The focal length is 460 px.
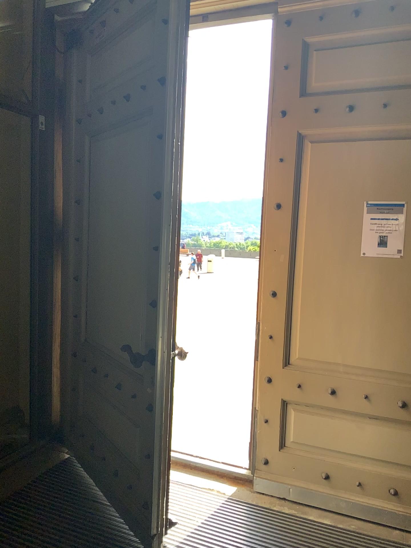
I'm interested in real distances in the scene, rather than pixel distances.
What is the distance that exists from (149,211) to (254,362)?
1132 mm

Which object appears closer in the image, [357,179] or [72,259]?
[357,179]

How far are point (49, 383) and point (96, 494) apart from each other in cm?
90

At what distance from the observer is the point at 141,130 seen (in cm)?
232

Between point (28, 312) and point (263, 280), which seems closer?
point (263, 280)

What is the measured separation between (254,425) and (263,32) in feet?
7.62

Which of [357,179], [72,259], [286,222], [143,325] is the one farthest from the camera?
[72,259]

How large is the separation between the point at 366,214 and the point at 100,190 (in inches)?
61.5

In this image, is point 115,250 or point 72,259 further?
point 72,259

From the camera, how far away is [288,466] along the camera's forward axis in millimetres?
2719

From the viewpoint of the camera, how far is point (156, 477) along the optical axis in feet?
7.54

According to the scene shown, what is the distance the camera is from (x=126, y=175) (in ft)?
8.16

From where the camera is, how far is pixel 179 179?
6.97 feet

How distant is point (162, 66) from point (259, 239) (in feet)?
3.59

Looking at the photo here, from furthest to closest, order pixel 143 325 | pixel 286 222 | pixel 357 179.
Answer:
1. pixel 286 222
2. pixel 357 179
3. pixel 143 325

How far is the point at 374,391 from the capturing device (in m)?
2.52

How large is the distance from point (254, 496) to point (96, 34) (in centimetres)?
296

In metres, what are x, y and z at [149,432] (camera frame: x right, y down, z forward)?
(-0.27, 0.82, 2.28)

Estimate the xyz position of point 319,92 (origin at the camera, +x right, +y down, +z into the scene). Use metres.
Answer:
(0.64, -0.98, 2.55)

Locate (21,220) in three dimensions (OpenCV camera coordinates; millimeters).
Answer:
(-1303, -338, 3250)

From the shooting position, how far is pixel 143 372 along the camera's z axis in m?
2.32

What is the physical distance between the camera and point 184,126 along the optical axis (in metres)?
2.10

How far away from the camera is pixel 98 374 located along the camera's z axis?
9.37 ft
